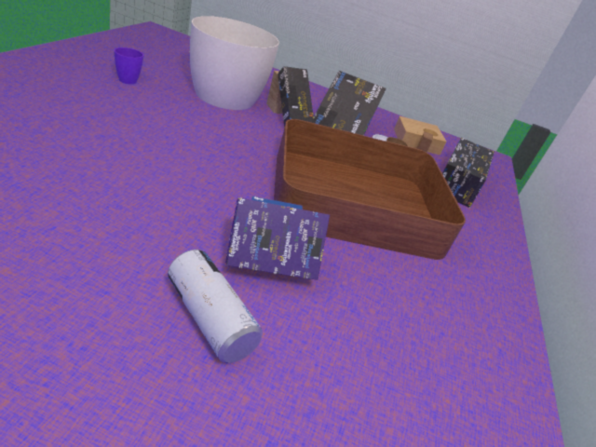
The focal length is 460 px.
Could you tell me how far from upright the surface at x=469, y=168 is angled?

88 deg

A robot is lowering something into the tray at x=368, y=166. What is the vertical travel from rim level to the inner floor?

2.8 in

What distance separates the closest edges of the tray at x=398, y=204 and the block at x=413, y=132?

7.0 in

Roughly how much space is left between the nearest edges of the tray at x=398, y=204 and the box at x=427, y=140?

5.6 in

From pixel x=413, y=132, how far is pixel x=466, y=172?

8.9 in

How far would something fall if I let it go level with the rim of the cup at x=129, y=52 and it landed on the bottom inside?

2.3 in

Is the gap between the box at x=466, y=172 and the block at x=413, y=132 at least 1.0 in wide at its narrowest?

Yes

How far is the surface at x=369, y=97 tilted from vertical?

55 deg

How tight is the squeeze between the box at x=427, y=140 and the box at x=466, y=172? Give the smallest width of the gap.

2.1 in

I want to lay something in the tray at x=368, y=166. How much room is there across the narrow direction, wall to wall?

10.0 in

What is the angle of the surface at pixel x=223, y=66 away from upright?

5 deg

